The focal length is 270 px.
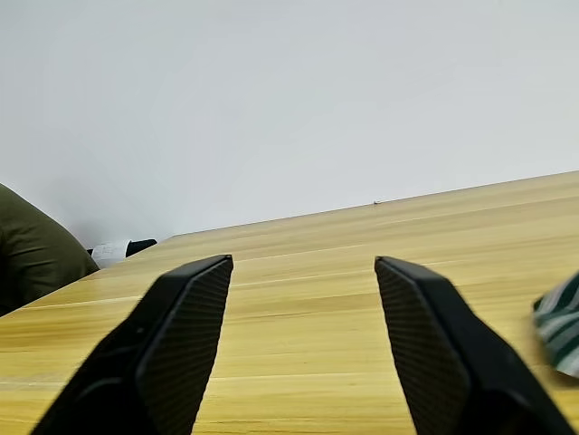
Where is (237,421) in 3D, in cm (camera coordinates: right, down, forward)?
(-4.2, 14.1, 20.6)

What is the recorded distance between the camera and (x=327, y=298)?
0.351 metres

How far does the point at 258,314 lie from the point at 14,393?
0.266 metres

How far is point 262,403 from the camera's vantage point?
0.218 metres

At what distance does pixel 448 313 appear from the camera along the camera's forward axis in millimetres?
61

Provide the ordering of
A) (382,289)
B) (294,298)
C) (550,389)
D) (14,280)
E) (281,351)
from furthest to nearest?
(14,280) → (294,298) → (281,351) → (550,389) → (382,289)

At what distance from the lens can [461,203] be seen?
626 mm

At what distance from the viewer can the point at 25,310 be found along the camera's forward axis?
518mm

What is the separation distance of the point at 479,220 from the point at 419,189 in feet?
0.865

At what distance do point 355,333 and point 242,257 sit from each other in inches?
13.10

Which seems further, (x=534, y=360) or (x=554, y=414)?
(x=534, y=360)

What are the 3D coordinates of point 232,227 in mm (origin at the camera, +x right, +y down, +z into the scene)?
(-195, -20, 858)

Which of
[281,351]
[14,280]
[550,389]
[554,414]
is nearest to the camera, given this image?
[554,414]

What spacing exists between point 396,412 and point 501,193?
658 millimetres

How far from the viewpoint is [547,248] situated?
35.6cm

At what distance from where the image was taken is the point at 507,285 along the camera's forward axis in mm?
297

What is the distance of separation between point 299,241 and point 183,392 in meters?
0.530

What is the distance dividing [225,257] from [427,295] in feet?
0.218

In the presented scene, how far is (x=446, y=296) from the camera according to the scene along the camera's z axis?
6.5cm

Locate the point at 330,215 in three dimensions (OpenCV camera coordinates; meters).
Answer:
(0.102, -0.053, 0.759)

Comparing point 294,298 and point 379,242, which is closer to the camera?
point 294,298

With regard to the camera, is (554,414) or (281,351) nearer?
(554,414)

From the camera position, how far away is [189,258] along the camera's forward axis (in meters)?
0.624
